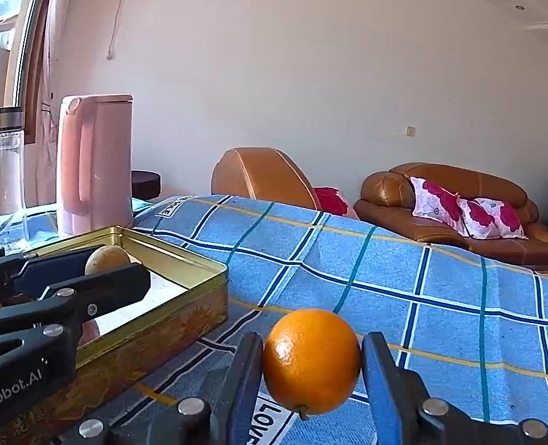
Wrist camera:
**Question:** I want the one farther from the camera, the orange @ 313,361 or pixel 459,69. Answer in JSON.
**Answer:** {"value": "pixel 459,69"}

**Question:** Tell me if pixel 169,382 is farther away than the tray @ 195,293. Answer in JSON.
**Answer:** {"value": false}

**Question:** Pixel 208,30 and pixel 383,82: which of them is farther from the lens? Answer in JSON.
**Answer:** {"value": "pixel 383,82"}

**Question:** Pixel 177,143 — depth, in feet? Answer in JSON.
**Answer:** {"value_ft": 8.0}

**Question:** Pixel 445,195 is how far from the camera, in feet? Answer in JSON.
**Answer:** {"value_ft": 7.6}

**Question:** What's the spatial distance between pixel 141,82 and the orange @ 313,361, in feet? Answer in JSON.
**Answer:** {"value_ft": 8.6}

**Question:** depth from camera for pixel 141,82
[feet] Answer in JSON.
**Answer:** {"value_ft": 7.4}

